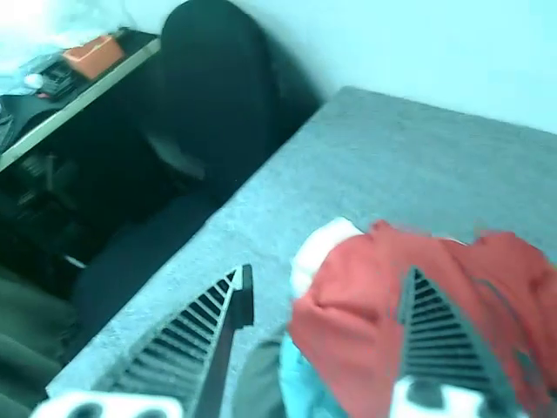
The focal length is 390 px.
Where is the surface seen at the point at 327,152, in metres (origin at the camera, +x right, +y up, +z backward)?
(0.073, 0.067, -0.509)

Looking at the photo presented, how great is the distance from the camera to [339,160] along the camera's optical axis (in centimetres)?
49.8

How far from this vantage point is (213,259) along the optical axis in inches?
17.60

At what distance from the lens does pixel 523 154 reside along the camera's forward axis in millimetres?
452

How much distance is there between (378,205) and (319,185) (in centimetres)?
7.5

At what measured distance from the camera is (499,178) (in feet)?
1.45

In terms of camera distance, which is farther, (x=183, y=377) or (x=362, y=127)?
(x=362, y=127)

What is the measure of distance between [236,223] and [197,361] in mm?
383

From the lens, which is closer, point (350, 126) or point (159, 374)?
point (159, 374)

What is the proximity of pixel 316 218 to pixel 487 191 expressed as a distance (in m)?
0.19

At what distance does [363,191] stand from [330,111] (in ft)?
0.44

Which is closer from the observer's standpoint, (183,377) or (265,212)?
(183,377)

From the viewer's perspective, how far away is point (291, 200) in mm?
481

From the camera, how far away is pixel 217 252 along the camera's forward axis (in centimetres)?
45.3

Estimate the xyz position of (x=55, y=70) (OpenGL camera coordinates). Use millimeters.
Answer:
(-500, 311, -924)

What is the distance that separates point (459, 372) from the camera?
0.09 metres

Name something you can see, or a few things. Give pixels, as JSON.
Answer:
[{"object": "black chair", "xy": [218, 96]}]

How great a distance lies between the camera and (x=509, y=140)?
46.3 centimetres
